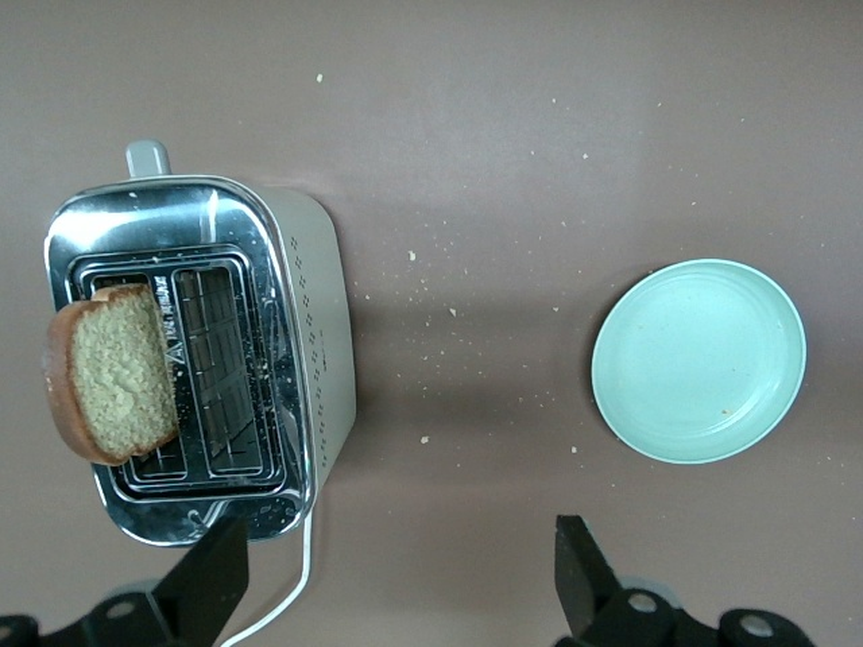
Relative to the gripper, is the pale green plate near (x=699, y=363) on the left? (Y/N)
N
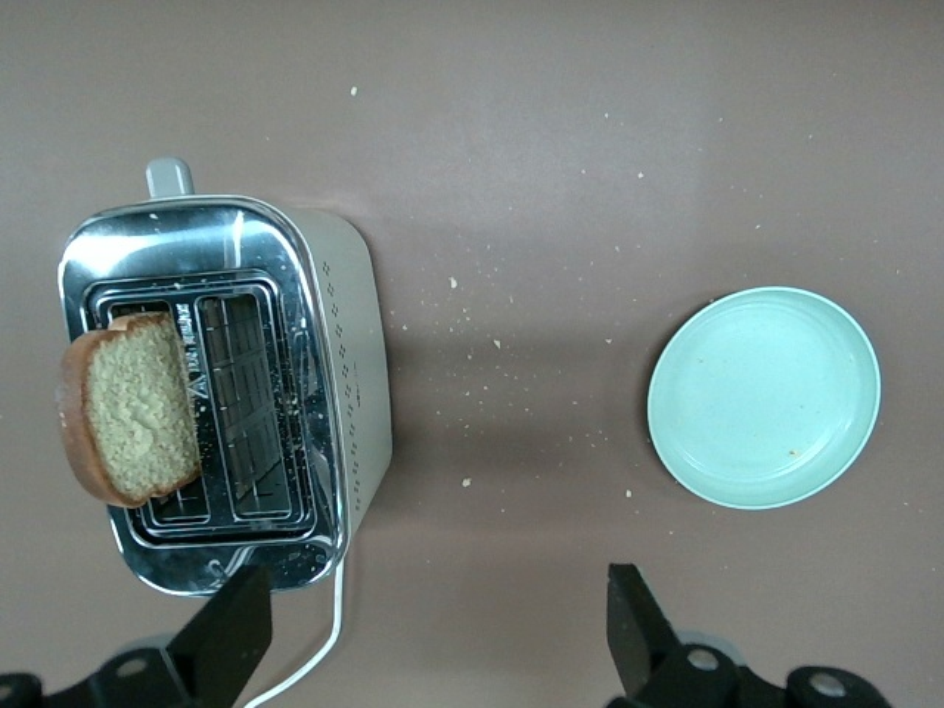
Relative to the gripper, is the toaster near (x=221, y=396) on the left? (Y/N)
Y
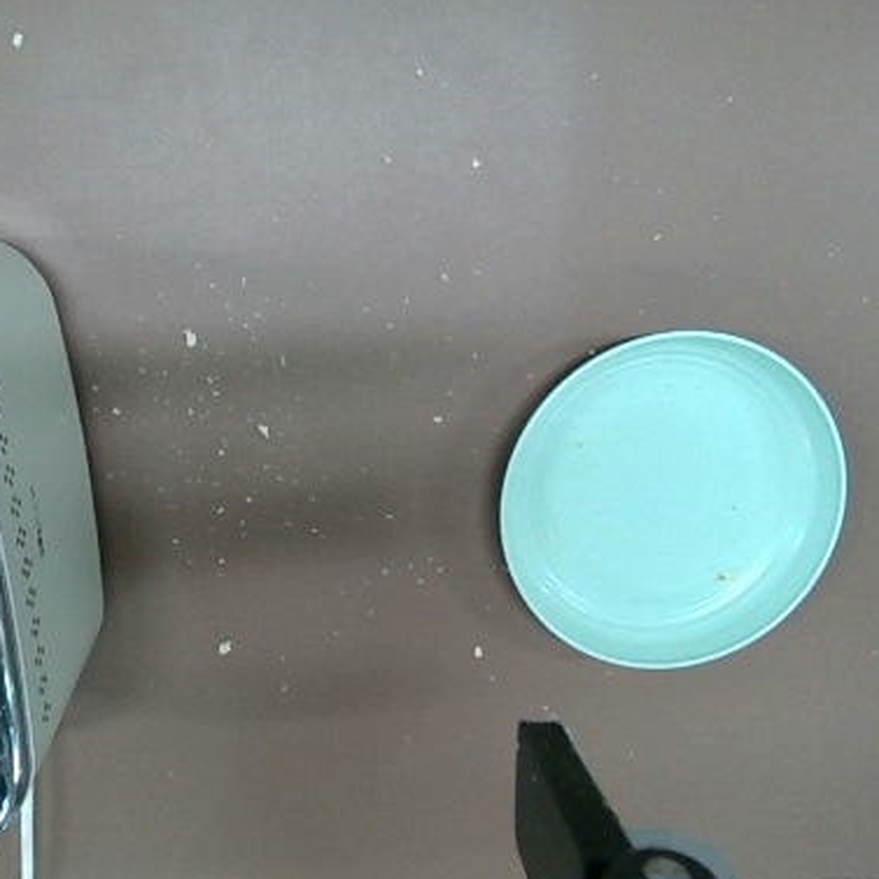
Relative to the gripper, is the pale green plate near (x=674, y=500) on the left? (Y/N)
N
